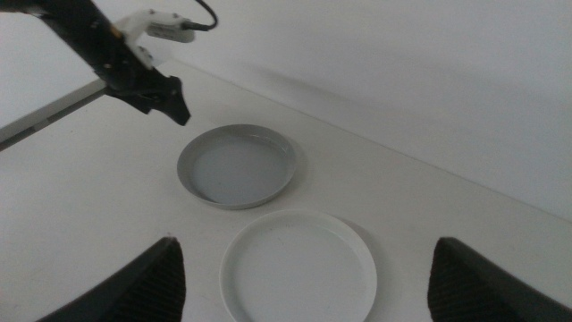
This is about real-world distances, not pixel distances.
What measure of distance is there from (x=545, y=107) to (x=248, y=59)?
50.7 cm

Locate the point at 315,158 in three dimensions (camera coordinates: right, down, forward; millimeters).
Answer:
(49, -2, 661)

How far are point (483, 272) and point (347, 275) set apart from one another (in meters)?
0.433

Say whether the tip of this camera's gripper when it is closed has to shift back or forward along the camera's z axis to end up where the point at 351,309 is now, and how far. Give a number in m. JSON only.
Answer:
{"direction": "forward", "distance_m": 0.358}

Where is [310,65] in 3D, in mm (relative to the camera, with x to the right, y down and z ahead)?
(42, -165, 706)

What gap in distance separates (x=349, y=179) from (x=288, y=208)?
11.1 cm

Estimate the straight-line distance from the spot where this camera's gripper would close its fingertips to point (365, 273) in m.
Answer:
0.415

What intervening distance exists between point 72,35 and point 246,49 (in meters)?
0.385

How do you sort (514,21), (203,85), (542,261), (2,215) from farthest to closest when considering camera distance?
(203,85)
(2,215)
(542,261)
(514,21)

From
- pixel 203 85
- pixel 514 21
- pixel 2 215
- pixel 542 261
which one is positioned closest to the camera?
pixel 514 21

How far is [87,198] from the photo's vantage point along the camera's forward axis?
600 mm

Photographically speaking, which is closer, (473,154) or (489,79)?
(489,79)

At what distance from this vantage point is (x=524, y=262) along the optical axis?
20.78 inches

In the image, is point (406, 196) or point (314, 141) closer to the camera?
point (406, 196)

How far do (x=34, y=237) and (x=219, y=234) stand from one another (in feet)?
0.817

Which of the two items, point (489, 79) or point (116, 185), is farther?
point (116, 185)

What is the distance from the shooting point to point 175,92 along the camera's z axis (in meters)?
0.554

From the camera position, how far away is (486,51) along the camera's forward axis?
51.6 centimetres

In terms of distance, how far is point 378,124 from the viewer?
68.7 centimetres

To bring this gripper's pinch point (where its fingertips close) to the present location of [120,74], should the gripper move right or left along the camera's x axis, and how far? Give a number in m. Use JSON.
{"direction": "left", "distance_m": 0.208}

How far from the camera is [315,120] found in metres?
0.738

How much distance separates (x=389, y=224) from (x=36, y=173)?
543mm

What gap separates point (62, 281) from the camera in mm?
503

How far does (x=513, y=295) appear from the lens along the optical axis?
0.274 feet

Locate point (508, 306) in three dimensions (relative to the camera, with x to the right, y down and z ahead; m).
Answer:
(0.044, 0.029, 0.081)

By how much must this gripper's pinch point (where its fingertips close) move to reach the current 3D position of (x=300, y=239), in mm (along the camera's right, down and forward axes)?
(13, 75, 428)

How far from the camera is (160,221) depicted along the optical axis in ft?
1.870
